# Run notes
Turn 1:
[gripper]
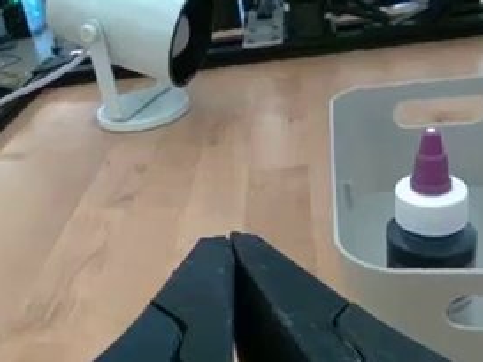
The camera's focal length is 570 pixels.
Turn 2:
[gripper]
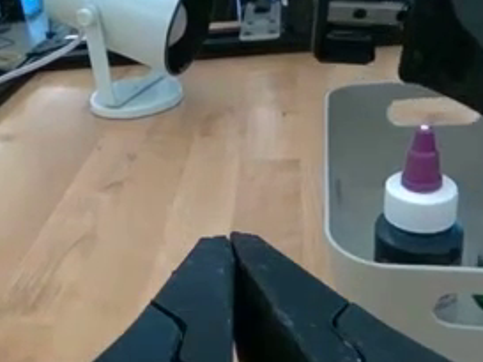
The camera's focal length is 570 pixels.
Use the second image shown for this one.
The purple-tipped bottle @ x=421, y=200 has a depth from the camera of 24 cm.
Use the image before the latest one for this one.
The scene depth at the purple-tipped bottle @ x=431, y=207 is 24 cm.
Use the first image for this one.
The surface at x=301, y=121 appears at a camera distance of 57 cm.
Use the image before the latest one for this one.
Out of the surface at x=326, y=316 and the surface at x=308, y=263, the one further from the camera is the surface at x=308, y=263.
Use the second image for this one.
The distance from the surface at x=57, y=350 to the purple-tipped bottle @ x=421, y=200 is 21 cm.
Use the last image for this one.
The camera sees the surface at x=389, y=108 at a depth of 39 cm.
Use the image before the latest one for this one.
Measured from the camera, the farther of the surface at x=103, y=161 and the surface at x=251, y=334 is the surface at x=103, y=161.
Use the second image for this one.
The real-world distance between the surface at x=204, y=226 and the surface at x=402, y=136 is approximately 15 cm.
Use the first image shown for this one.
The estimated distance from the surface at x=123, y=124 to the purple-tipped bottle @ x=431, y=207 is 42 cm.
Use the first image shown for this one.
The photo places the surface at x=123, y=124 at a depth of 60 cm.
